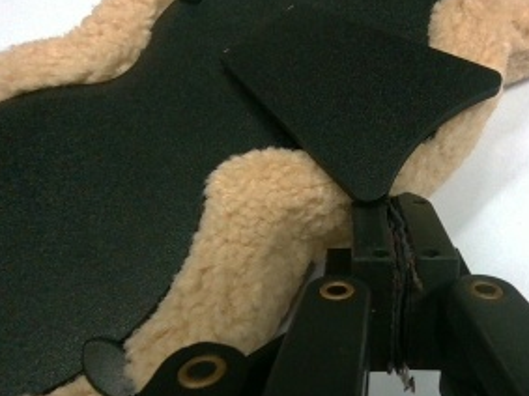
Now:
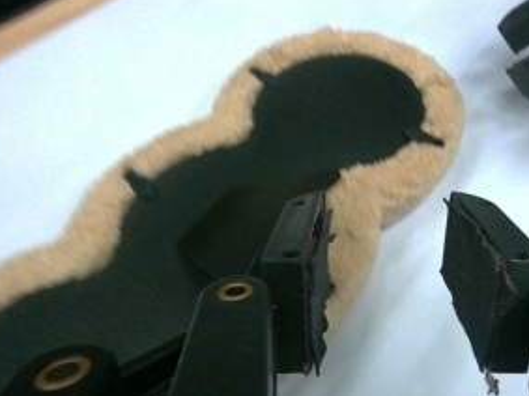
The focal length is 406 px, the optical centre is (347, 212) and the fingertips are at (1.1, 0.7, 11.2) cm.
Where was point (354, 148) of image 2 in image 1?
out of view
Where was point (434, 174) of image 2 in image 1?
out of view
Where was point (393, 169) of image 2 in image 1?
out of view
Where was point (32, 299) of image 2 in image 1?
[30, 96]
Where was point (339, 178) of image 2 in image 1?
out of view
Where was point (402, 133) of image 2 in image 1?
out of view
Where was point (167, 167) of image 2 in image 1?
out of view
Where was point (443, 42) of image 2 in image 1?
out of view
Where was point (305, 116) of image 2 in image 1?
out of view
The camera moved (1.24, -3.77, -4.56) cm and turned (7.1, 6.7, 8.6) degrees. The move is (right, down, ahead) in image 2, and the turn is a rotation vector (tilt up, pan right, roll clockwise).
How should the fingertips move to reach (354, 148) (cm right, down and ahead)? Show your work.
In image 1: out of view, so can't triangulate
Depth ≈ 19.0 cm
Right of the camera = (x - centre x) · depth / focal length = (354 - 347) · 19.0 / 406 = 0.3 cm
Down from the camera = (y - centre y) · depth / focal length = (148 - 212) · 19.0 / 406 = -3.0 cm
From the fingertips = (right, down, depth) - fingertips = (0.3, -3.0, 19.0) - (1.1, 0.7, 11.2) = (-0.8, -3.7, 7.8) cm
Would closing now pinch that exact spot? no
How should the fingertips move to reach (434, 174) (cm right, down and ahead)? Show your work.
In image 1: out of view, so can't triangulate
Depth ≈ 18.5 cm
Right of the camera = (x - centre x) · depth / focal length = (434 - 347) · 18.5 / 406 = 4.0 cm
Down from the camera = (y - centre y) · depth / focal length = (174 - 212) · 18.5 / 406 = -1.7 cm
From the fingertips = (right, down, depth) - fingertips = (4.0, -1.7, 18.5) - (1.1, 0.7, 11.2) = (2.9, -2.4, 7.3) cm
Would closing now pinch that exact spot? no
